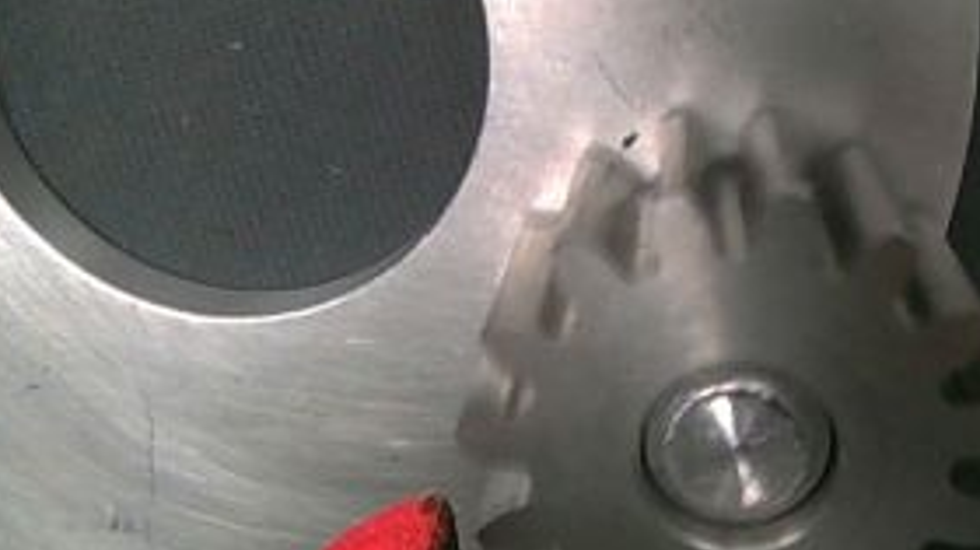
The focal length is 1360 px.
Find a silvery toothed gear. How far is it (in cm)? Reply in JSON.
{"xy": [722, 429], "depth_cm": 9.2}
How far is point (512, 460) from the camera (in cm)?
9.5
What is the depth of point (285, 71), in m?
0.13
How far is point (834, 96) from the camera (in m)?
0.12
